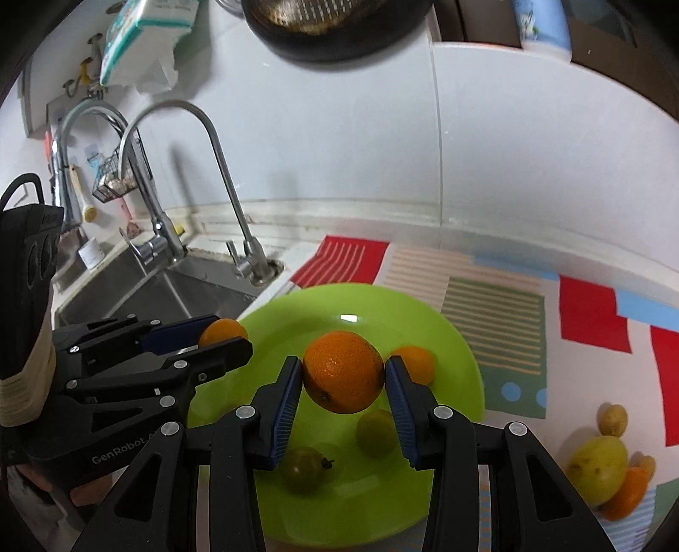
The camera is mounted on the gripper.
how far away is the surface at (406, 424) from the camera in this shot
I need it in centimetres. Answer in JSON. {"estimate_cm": 7.7}
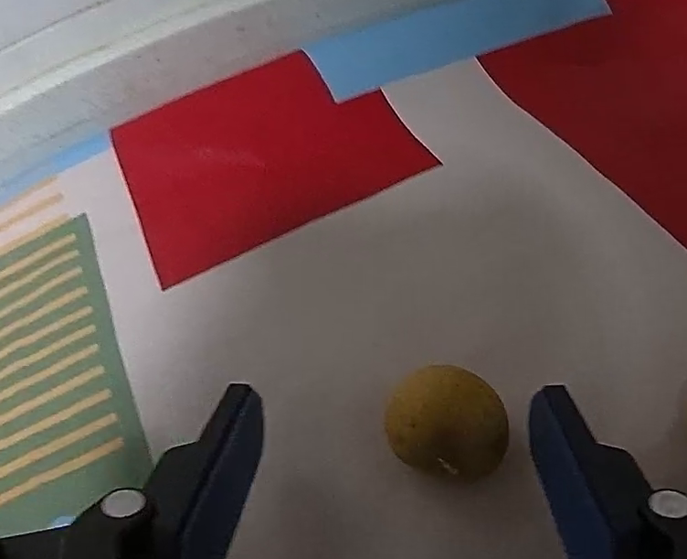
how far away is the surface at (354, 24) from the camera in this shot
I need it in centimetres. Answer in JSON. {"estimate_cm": 23.3}
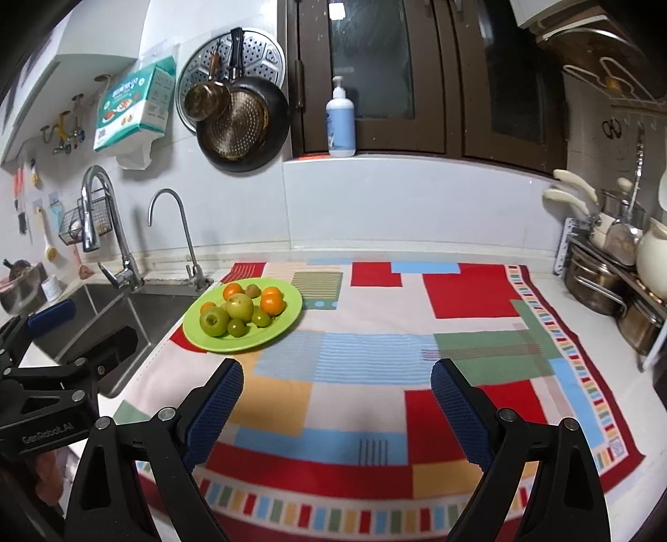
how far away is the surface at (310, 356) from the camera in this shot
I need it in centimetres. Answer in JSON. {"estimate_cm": 35.2}
